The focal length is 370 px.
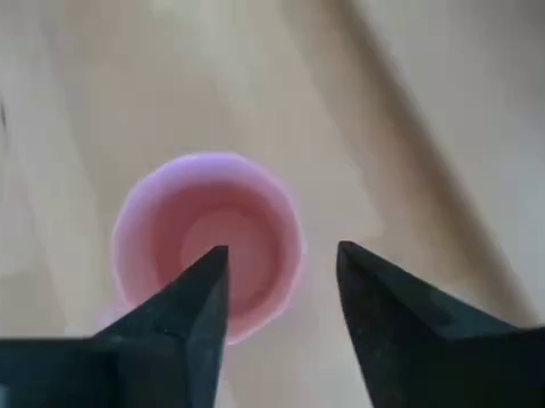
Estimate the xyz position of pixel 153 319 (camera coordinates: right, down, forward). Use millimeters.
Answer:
(-21, 20, 63)

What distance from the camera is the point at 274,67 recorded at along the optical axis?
0.947ft

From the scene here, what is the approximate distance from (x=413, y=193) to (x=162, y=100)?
19.9 centimetres

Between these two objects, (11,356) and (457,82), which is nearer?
(11,356)

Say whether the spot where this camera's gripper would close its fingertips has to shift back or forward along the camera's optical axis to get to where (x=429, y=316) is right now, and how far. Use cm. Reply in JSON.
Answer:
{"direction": "back", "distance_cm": 4.2}

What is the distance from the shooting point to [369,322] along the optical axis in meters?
0.085

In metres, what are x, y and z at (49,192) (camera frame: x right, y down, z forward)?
(-0.169, -0.009, 0.269)

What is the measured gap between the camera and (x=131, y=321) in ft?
0.207

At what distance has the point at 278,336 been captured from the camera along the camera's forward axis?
0.811 feet

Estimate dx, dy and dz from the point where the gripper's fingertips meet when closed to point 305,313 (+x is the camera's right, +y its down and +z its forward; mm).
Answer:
(19, 54, 141)

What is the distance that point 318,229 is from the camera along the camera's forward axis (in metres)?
0.262

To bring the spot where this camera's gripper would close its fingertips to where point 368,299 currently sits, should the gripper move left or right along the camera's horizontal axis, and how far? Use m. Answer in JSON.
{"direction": "right", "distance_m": 0.018}

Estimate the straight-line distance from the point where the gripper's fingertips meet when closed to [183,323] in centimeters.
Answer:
5.0

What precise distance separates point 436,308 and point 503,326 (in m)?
0.010

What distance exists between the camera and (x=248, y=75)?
11.31 inches

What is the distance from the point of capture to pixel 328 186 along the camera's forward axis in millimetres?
268

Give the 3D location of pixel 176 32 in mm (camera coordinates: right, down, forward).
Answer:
(-78, -140, 297)

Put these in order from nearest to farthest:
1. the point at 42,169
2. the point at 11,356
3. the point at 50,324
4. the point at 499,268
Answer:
the point at 11,356
the point at 499,268
the point at 50,324
the point at 42,169

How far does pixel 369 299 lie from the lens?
0.086 m

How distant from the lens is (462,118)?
23.3 centimetres

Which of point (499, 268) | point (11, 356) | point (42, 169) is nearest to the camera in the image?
point (11, 356)

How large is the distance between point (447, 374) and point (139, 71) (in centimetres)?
29.7

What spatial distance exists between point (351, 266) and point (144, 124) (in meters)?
0.233

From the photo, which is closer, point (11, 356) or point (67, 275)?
point (11, 356)

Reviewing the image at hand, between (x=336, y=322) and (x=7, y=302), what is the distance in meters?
0.232

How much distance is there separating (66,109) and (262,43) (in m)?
0.164

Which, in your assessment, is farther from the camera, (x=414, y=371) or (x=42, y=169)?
(x=42, y=169)
